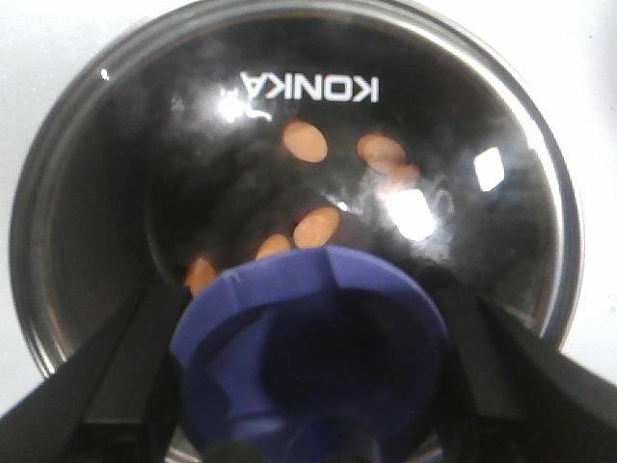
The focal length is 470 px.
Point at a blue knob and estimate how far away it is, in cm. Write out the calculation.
Pixel: (309, 356)
Endpoints: (173, 354), (447, 354)
Size in pixels = 447 - 173 = 274 px
Physical size ≈ 5.2 cm
Depth = focal length × physical size / size in pixels = 470 × 5.2 / 274 = 8.9 cm
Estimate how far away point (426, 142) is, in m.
0.208
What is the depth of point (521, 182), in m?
0.181
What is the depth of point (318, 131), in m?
0.231
